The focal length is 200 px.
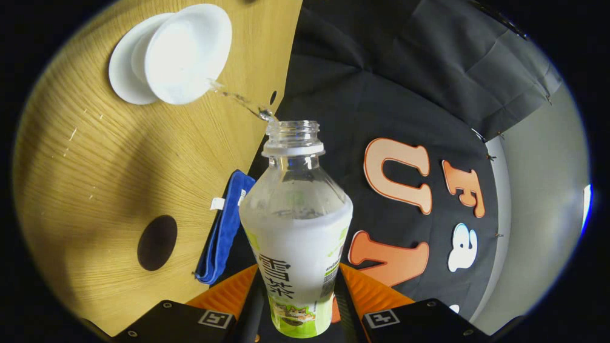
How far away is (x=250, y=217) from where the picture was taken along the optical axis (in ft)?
0.26

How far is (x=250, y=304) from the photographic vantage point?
0.245ft

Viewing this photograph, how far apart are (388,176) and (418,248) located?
0.28 metres

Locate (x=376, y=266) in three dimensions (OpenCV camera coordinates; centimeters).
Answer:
(19.6, 28.7, 44.1)

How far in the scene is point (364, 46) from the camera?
0.60 metres

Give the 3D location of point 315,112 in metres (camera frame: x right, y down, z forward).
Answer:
(0.038, -0.234, 0.648)

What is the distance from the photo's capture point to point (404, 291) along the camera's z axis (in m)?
0.42

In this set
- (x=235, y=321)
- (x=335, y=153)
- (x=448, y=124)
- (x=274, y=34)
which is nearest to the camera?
(x=235, y=321)

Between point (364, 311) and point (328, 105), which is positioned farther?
point (328, 105)

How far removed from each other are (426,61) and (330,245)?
0.90m

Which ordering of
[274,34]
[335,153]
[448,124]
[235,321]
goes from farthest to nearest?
[448,124] > [335,153] > [274,34] > [235,321]

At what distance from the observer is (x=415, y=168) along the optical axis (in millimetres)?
616

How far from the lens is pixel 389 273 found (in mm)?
435

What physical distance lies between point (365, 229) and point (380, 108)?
510 mm

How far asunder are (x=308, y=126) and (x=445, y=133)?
94.1 centimetres

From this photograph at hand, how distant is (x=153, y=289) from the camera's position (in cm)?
17.8

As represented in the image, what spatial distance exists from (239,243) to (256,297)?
42.2cm

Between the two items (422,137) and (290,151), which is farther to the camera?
(422,137)

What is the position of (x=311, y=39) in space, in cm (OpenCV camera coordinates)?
(3.4, -60.0, 60.2)

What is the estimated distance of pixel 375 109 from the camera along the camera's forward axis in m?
0.67

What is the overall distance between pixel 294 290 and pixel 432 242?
628 millimetres

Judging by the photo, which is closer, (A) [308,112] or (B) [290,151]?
(B) [290,151]

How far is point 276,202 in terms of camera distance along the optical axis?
0.08 metres
